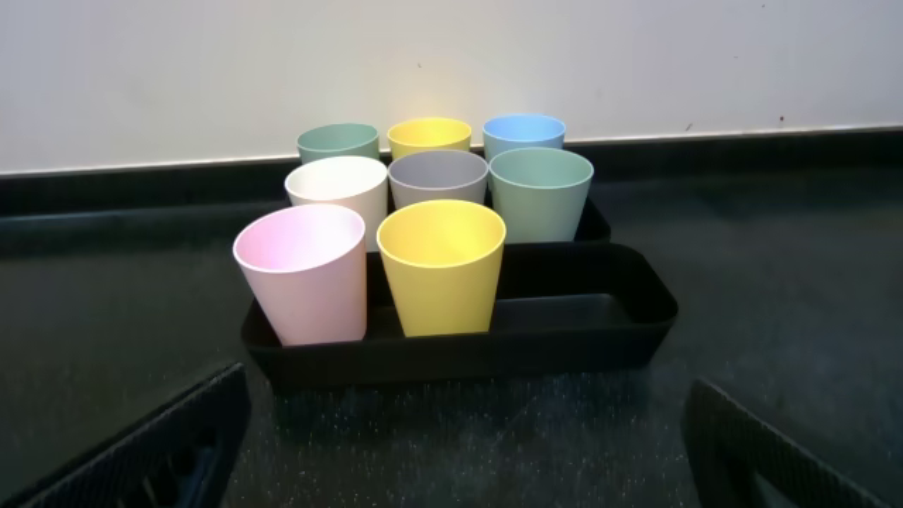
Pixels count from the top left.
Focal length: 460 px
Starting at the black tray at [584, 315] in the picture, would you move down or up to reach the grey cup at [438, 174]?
up

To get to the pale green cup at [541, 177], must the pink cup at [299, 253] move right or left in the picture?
right

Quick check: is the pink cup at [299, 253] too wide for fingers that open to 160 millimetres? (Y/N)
N

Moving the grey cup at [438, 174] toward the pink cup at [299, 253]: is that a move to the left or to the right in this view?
left

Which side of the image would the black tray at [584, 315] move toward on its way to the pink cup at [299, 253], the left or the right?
left

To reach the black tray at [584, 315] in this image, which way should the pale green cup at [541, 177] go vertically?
down

